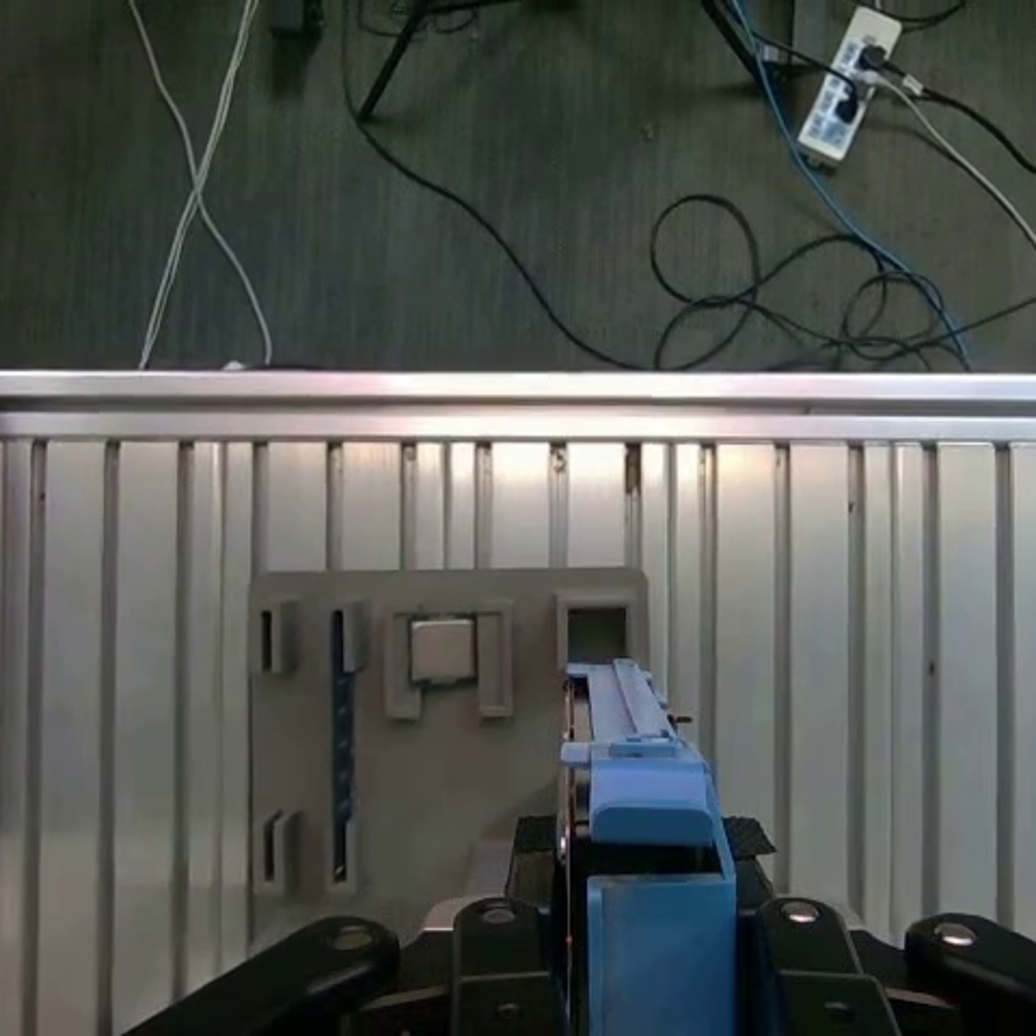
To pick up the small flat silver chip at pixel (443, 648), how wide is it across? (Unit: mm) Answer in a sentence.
A grasp on the small flat silver chip at pixel (443, 648) requires a jaw opening of about 32 millimetres.
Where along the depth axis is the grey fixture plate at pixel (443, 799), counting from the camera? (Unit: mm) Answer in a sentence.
The distance between the lens and the grey fixture plate at pixel (443, 799) is 444 millimetres.
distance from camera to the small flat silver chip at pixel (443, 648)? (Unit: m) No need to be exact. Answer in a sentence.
From the lens, the small flat silver chip at pixel (443, 648) is about 0.44 metres away.
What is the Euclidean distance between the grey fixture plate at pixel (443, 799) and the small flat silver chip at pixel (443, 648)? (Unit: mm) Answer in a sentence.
distance from the grey fixture plate at pixel (443, 799) to the small flat silver chip at pixel (443, 648) is roughly 80 millimetres
